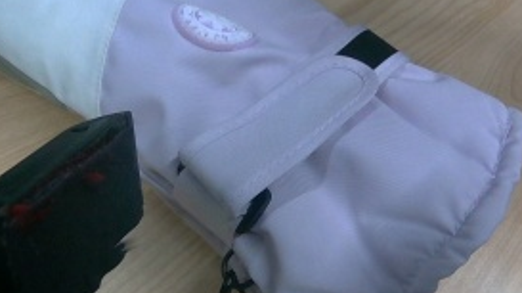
> If a robot misplaced the glove onto the round embossed badge's location, which direction in the image fixes it, right or left?
Right.
> If a scanner swept across the photo starting from its left edge, which would it reach first, the glove or the round embossed badge?
The round embossed badge.
> If a scanner read this picture from top to bottom, which of the glove or the round embossed badge would get scanned last?
The glove.
